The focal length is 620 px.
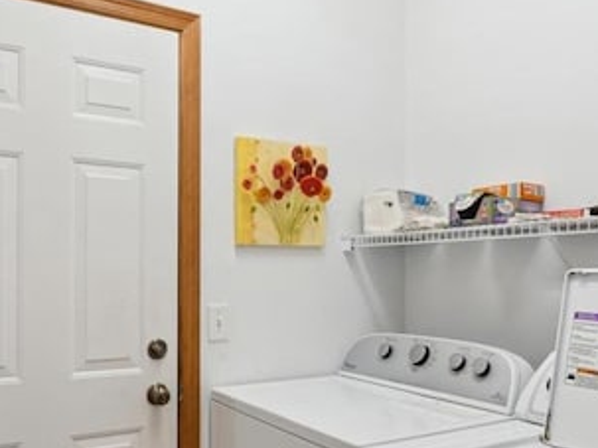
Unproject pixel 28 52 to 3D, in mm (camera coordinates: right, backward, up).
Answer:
(-782, -1759, 492)

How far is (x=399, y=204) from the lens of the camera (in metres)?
2.22

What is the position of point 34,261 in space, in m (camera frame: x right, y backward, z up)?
(-0.76, -1.72, -0.11)

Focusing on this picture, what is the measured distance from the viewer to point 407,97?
2564mm

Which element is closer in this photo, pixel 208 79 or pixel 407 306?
pixel 208 79

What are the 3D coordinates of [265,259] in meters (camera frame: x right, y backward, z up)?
(-0.12, -2.17, -0.13)

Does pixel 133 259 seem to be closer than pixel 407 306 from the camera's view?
Yes

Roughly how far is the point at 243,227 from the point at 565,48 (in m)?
1.15

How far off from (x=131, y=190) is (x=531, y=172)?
1.29m

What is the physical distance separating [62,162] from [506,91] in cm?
147

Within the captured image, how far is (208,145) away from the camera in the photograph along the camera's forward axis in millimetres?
2071

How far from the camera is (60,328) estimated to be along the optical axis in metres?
1.74

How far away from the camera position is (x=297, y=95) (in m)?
2.29

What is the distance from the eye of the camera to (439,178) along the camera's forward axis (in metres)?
2.41

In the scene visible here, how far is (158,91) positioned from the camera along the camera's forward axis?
1.97m

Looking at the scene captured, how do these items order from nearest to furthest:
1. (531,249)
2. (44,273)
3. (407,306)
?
1. (44,273)
2. (531,249)
3. (407,306)

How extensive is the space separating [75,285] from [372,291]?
3.73 feet

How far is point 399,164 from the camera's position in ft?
8.33

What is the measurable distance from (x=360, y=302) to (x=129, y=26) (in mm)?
1272

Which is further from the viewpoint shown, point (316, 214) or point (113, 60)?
point (316, 214)

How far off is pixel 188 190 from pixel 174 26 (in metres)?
0.53

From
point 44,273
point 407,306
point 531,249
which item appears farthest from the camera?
point 407,306

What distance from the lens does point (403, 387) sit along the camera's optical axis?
2.02m
